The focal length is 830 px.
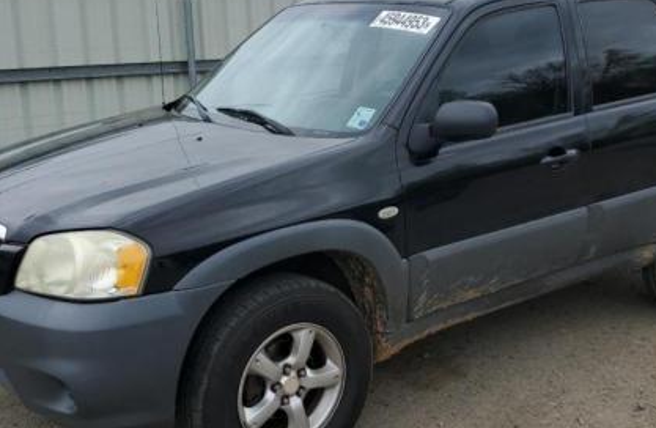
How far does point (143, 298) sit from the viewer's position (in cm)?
274

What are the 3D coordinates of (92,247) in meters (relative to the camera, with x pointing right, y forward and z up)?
(-0.77, 2.74, -0.11)

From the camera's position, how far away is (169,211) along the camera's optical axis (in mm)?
2813

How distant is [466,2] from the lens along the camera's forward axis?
12.1ft

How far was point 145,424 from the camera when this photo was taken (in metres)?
2.83

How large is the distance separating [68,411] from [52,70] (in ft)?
19.8

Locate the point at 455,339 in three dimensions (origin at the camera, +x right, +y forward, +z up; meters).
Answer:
(0.69, 4.54, -0.68)

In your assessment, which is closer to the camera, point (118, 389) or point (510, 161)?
point (118, 389)

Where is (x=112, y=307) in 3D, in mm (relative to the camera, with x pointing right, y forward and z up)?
(-691, 2703, -300)

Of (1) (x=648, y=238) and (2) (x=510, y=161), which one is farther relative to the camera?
(1) (x=648, y=238)

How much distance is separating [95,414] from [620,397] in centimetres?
237

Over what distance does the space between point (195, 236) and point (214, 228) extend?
0.24ft

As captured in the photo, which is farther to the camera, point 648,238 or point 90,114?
point 90,114

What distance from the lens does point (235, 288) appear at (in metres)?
3.00

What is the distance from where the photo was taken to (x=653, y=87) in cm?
430

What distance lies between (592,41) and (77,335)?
2791mm

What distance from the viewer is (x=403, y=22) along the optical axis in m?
3.73

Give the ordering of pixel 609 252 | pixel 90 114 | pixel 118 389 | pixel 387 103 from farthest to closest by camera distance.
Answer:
pixel 90 114 → pixel 609 252 → pixel 387 103 → pixel 118 389

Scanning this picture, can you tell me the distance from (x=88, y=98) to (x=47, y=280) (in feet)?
19.8

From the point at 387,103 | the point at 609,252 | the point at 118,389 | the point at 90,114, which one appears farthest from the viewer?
the point at 90,114

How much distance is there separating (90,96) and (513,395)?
5994 millimetres

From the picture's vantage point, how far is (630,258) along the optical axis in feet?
14.3

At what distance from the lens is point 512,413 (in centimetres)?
371
